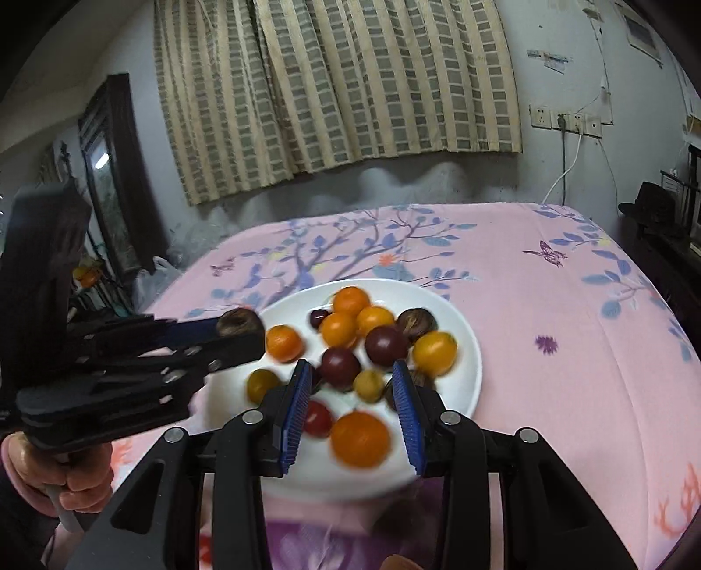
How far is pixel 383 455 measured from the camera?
157mm

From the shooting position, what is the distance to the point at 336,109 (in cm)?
71.5

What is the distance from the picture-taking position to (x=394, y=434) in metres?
0.186

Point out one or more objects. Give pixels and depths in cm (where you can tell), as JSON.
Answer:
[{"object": "dark cabinet", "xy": [110, 176]}, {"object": "red tomato", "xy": [318, 419], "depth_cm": 18.5}, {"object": "checked curtain", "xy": [333, 88], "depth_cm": 69.0}, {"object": "pink tablecloth", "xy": [570, 329], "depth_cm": 21.6}]

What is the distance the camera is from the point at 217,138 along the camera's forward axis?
893 millimetres

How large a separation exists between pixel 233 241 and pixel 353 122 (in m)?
0.584

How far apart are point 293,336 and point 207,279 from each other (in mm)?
337

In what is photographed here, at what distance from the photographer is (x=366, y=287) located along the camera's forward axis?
32.4 cm

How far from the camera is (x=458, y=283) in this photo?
0.328 metres

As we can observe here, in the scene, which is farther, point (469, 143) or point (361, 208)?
point (361, 208)

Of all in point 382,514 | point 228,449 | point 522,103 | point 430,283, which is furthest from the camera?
point 522,103

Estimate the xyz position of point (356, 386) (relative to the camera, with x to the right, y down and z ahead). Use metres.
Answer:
(0.004, 0.070, 0.208)

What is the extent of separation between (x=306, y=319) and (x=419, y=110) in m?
0.805

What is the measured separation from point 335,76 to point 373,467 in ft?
3.357

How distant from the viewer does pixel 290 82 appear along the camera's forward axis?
0.632 meters

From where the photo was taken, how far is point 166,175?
1106 millimetres

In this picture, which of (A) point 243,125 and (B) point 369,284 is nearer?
(B) point 369,284

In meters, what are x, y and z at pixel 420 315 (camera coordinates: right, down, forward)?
(0.066, 0.016, 0.257)
